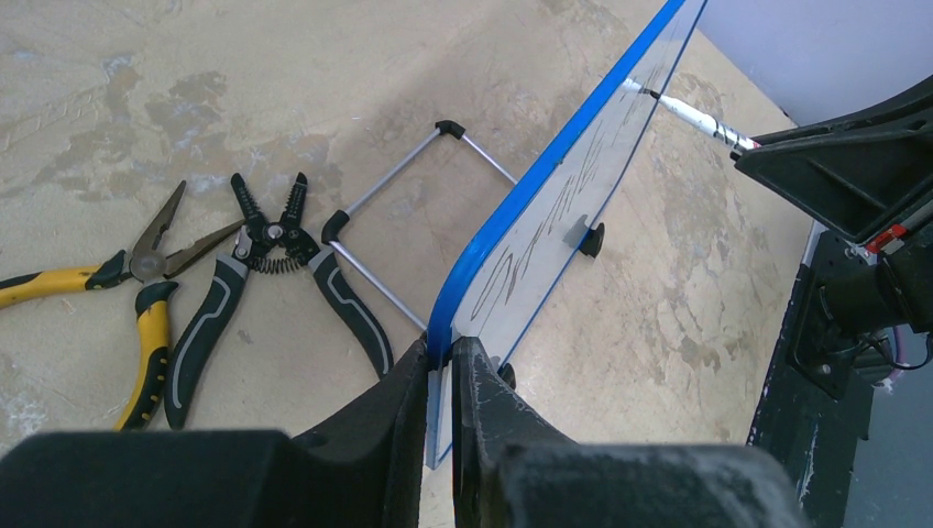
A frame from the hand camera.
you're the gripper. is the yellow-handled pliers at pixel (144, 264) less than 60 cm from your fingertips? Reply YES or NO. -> YES.
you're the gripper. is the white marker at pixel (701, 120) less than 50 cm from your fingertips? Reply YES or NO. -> YES.
